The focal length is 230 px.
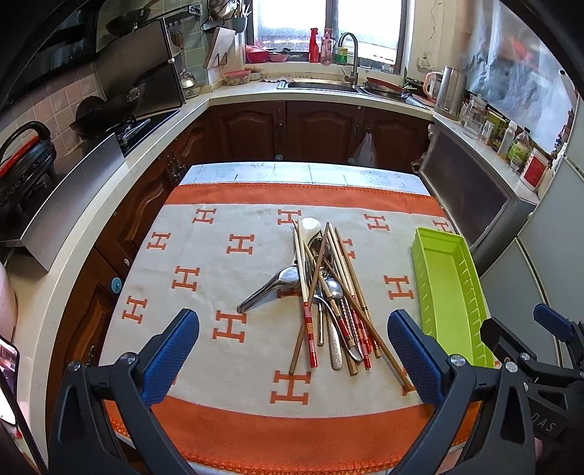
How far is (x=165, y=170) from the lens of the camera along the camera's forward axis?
59.2cm

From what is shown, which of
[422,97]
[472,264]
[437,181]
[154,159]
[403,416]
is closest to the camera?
[403,416]

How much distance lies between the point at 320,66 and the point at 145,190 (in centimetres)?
130.1

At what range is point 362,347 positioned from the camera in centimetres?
27.1

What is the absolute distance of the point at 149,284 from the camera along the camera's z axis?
32.9 cm

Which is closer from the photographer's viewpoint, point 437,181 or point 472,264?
point 472,264

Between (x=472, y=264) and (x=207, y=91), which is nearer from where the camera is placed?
(x=472, y=264)

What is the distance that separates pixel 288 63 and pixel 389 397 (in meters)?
1.62

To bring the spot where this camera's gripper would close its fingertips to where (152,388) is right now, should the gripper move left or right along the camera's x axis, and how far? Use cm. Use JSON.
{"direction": "left", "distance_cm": 5.1}

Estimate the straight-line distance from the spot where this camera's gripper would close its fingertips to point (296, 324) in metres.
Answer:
0.18

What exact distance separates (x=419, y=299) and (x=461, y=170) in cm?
74.1

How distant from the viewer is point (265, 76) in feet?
3.67

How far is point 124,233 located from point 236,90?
0.88 m

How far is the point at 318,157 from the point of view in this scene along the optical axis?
3.457 feet

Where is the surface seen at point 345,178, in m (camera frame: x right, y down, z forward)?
(0.138, -0.172, 0.533)

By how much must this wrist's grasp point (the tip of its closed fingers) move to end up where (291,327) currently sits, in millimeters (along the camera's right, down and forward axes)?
(1, 74, 165)

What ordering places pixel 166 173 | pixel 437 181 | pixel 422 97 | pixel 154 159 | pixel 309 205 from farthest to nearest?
pixel 422 97
pixel 437 181
pixel 166 173
pixel 154 159
pixel 309 205

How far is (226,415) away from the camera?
0.699ft

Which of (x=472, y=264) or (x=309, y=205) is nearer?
(x=472, y=264)

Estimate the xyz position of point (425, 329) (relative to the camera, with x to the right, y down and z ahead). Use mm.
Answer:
(195, 118, 267)

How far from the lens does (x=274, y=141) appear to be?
992mm

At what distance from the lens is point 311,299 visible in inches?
11.87

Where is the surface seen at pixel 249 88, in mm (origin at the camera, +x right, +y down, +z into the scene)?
(-205, -791, 898)

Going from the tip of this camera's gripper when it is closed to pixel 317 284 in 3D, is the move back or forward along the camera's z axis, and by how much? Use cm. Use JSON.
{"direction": "forward", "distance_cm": 18.6}

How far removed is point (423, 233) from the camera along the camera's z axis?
35.9 cm

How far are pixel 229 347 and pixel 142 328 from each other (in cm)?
15.0

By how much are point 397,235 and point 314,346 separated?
27.4cm
